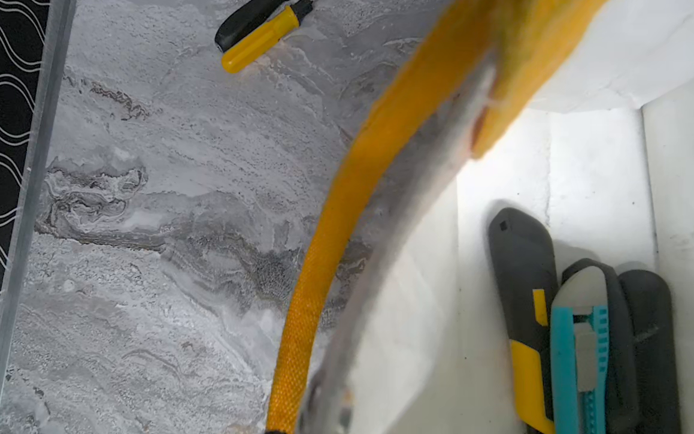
Pick the nearer of pixel (109, 5) and pixel (593, 264). Pixel (593, 264)
Which one is less deep in the scene, pixel (288, 223) or pixel (530, 319)? Pixel (530, 319)
How far from the camera would you say pixel (485, 235) is? Roughly is fine. Write numbers in words. Thirty centimetres
Tell me the distance between the camera and pixel (128, 33). Roughly is fine. Write numbers in words. Thirty-eight centimetres
